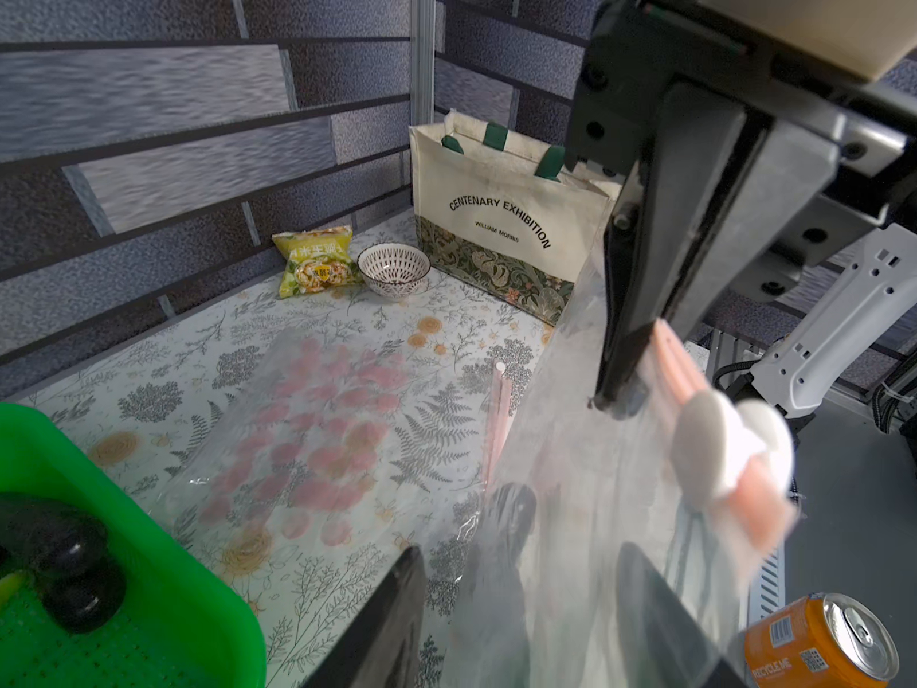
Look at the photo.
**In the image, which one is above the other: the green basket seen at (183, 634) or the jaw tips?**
The jaw tips.

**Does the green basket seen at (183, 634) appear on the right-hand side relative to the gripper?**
No.

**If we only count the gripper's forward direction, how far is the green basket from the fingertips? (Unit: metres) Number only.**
0.112

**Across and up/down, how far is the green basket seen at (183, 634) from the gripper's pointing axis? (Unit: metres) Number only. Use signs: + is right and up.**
[-0.262, -0.242]

